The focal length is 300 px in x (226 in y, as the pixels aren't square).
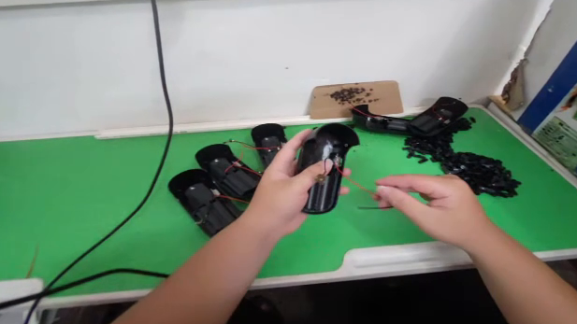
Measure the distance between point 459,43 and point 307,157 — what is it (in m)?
0.413

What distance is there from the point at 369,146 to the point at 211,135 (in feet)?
0.987

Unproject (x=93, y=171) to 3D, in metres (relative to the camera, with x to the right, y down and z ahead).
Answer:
(-0.337, 0.017, 0.559)

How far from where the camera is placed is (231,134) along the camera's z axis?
588 millimetres

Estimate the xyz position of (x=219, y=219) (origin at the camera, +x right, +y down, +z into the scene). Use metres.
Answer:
(-0.089, 0.095, 0.427)

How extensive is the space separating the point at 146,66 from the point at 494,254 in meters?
0.570

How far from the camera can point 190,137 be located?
0.591m

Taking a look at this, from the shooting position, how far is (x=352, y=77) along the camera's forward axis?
0.538m

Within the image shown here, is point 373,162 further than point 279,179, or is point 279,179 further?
point 373,162

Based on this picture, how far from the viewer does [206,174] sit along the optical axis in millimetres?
477

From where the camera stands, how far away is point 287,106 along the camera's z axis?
0.593 meters

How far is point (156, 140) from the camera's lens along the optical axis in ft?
1.958

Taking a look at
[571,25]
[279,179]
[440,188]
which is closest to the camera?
[440,188]

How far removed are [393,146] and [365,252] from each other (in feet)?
0.793

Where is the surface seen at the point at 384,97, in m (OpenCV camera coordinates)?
(0.191, -0.170, 0.568)

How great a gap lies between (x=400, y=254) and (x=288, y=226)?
0.160 meters

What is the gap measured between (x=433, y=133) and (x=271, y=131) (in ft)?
0.956

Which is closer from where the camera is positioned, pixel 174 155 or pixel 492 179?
pixel 492 179

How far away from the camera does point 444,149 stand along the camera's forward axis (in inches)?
20.02

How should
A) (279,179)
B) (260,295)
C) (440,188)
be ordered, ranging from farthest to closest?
(260,295) → (279,179) → (440,188)

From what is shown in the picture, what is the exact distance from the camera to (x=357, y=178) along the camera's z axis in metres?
0.484

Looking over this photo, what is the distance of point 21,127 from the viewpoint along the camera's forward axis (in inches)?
23.52

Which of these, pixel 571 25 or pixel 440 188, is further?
pixel 571 25
